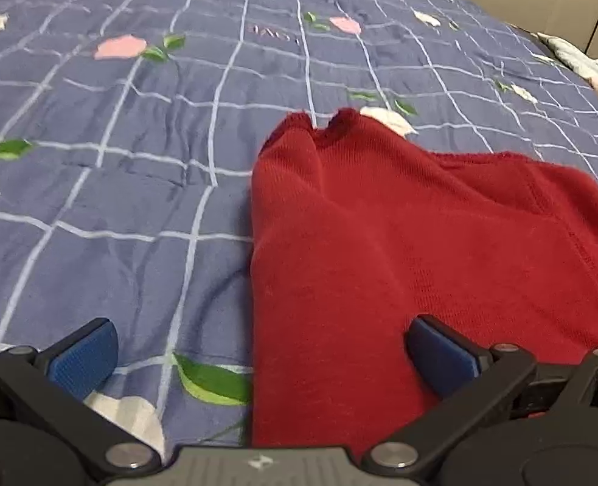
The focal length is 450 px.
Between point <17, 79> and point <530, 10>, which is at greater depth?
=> Point <530, 10>
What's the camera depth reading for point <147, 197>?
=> 20.8 cm
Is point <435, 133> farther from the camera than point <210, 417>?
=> Yes
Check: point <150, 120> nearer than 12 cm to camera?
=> No
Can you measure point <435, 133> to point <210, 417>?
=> 26.6 cm
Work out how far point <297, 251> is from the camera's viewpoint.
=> 15.5 cm
